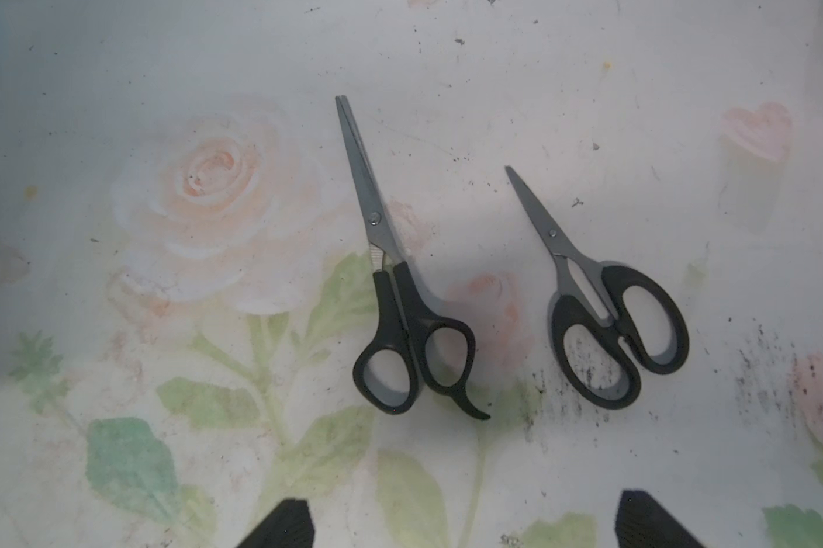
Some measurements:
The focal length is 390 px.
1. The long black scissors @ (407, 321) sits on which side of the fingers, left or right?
left
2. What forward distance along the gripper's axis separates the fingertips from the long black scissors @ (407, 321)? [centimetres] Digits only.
9
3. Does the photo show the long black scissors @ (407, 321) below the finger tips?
no
